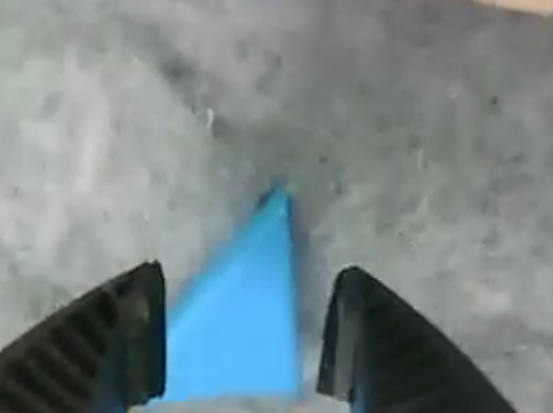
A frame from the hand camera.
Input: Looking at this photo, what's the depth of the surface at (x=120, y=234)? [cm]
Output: ~14.6 cm
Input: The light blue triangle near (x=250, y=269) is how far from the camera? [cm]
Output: ~14.2 cm
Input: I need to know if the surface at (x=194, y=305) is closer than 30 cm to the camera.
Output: yes
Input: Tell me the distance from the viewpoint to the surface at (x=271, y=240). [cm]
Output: ~14.0 cm
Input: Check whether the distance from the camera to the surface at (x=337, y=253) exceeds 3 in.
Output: yes
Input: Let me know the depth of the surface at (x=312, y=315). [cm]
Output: ~15.5 cm
